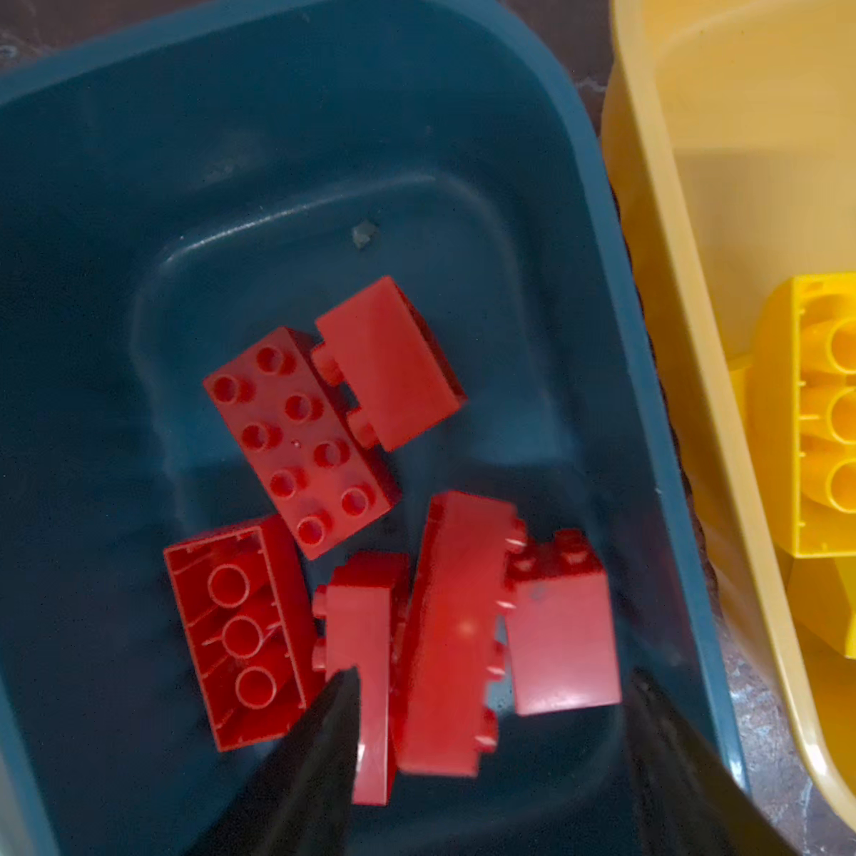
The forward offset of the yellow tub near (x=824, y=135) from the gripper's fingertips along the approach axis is 124 mm.
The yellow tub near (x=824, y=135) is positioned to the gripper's right.
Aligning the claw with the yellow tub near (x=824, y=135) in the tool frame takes 116 mm right and 98 mm up.
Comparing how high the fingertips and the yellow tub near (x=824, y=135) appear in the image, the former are lower.
